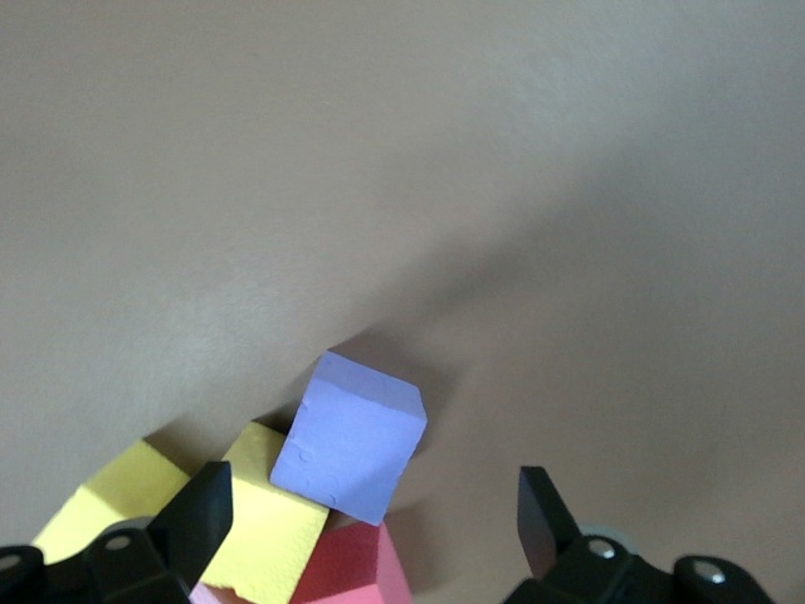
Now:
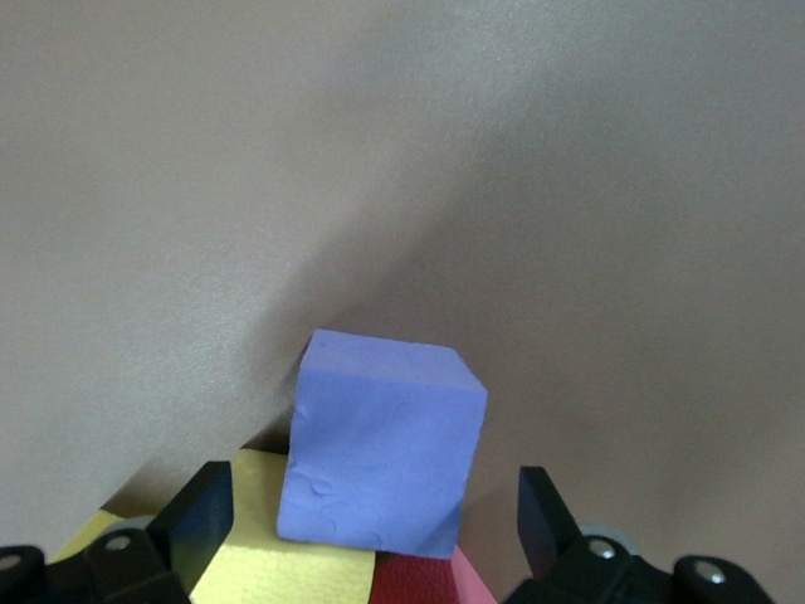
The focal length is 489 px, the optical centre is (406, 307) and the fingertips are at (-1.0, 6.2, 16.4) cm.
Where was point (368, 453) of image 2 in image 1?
[341, 442]
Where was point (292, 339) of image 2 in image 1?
[306, 353]
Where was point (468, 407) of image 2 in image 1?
[413, 427]
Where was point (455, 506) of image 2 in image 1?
[389, 491]
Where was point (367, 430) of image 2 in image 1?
[344, 426]
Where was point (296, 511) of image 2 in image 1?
[285, 468]
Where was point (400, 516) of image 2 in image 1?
[351, 488]
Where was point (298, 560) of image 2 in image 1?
[279, 500]
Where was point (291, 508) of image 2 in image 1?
[282, 466]
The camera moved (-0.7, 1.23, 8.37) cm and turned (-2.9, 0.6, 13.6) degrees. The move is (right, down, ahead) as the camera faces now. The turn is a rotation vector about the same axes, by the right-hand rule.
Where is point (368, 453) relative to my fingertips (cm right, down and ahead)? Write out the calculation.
Same point in image 1: (341, 442)
Lens distortion: small
With the camera's turn undone = (341, 442) rotated by (2.9, -0.6, -13.6) degrees = (367, 428)
Disparity in y = 428 - 453 = -25 px
Pixels from centre = 428 - 307 = 121 px
Depth = (focal length * move down - pixels from centre * move ahead) / disparity = (489 * 1.23 - 121 * 8.37) / (-25) = (601.47 - 1012.77) / (-25) = -411.3 / (-25) = 16.5 cm
Right of the camera = (x - centre x) * depth / focal length = (368 - 406) * 16.5 / 489 = -1.3 cm
Down from the camera = (y - centre y) * depth / focal length = (453 - 307) * 16.5 / 489 = 4.9 cm
Offset = (right, down, depth) - fingertips = (-1.3, 4.9, 16.5) - (-1.0, 6.2, 16.4) = (-0.3, -1.3, 0.1) cm
Between the fingers? maybe
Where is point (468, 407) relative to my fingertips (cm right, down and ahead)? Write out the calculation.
Same point in image 1: (413, 427)
Lens distortion: small
With the camera's turn undone = (413, 427) rotated by (2.9, -0.6, -13.6) degrees = (433, 397)
Disparity in x = 433 - 468 = -35 px
Pixels from centre = 433 - 406 = 27 px
Depth = (focal length * move right - pixels from centre * move ahead) / disparity = (489 * (-0.7) - 27 * 8.37) / (-35) = (-342.3 - 225.99) / (-35) = -568.29 / (-35) = 16.2 cm
Right of the camera = (x - centre x) * depth / focal length = (468 - 406) * 16.2 / 489 = 2.1 cm
Down from the camera = (y - centre y) * depth / focal length = (407 - 307) * 16.2 / 489 = 3.3 cm
Offset = (right, down, depth) - fingertips = (2.1, 3.3, 16.2) - (-1.0, 6.2, 16.4) = (3.1, -2.9, -0.2) cm
Between the fingers? no
